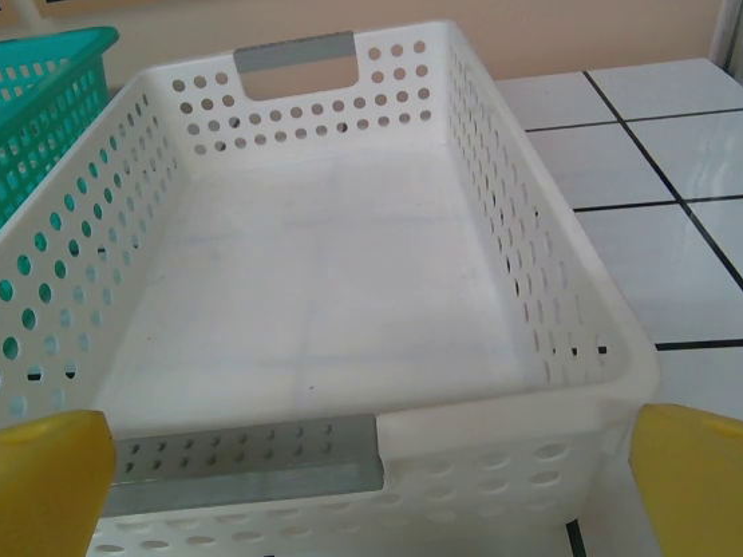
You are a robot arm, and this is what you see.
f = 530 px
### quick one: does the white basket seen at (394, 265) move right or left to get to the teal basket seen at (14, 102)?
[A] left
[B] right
A

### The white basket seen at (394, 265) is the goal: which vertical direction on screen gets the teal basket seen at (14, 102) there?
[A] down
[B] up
A

